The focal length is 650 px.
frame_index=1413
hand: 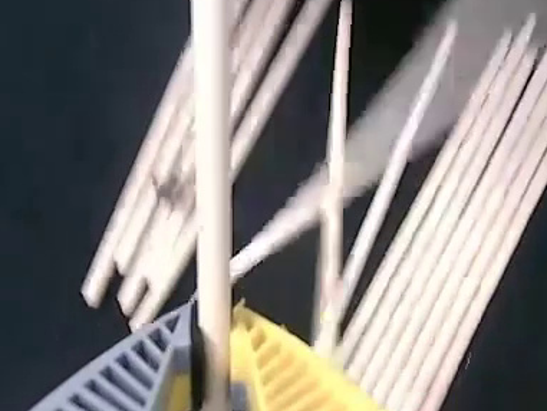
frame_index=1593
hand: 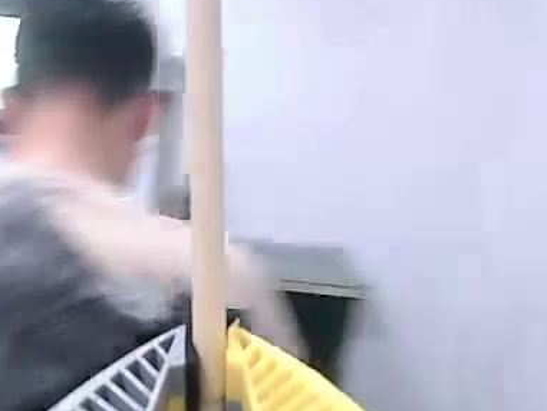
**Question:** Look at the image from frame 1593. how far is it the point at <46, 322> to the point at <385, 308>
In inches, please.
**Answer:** Roughly 58.9 inches in a straight line.

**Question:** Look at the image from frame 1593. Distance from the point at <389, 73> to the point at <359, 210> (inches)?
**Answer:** About 14.9 inches.

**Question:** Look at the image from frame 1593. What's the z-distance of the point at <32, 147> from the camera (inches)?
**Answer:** Somewhere near 23.3 inches.

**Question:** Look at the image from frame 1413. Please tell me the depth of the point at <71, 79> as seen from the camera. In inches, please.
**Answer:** 12.3 inches or so.

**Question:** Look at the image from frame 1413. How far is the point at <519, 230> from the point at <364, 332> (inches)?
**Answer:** ~3.0 inches

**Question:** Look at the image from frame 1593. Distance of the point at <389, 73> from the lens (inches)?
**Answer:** Depth: 71.1 inches.

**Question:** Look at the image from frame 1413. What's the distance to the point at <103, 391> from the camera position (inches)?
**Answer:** 4.1 inches from the camera.

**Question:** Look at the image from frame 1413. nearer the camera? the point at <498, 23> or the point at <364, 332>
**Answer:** Should be the point at <364, 332>.

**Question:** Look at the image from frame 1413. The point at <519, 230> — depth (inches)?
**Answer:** Depth: 10.7 inches.

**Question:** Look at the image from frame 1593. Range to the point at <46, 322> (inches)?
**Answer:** 15.0 inches from the camera.

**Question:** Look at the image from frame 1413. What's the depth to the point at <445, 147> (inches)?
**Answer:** Its depth is about 11.4 inches.

